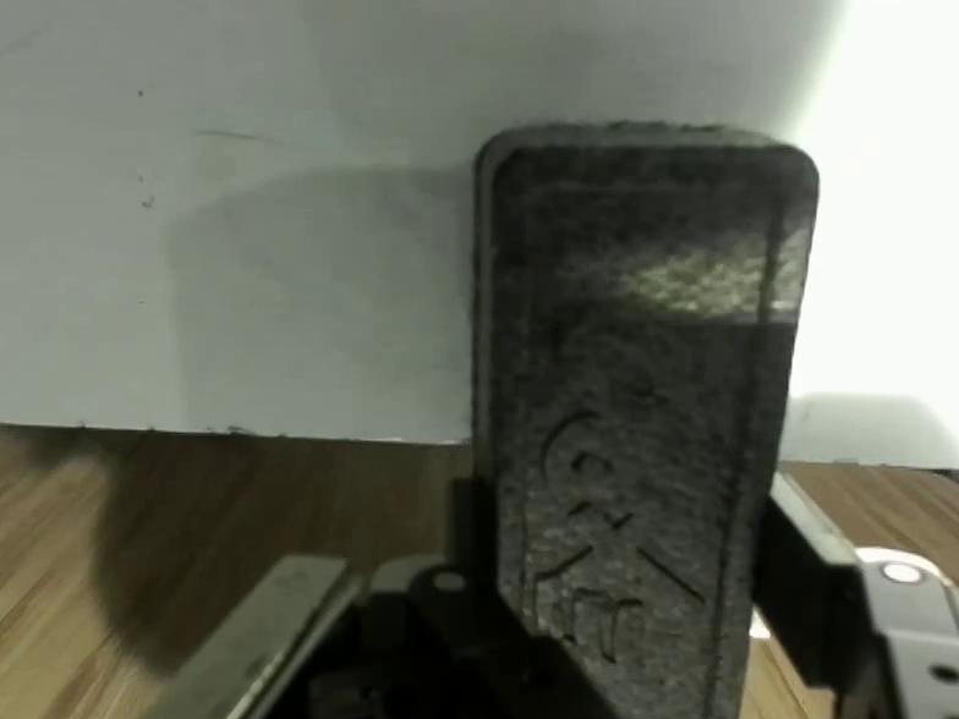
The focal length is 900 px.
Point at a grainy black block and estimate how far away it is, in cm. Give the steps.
Position in the image: (641, 218)
Edges: (476, 417), (779, 430)
Size in pixels = √((779 − 476)² + (430 − 417)²) = 303 px
Actual size ≈ 5.2 cm
Distance = focal length × actual size ÷ size in pixels = 900 × 5.2 ÷ 303 = 15.4 cm
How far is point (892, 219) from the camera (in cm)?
20.0
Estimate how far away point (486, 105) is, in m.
0.193
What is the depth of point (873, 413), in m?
0.216
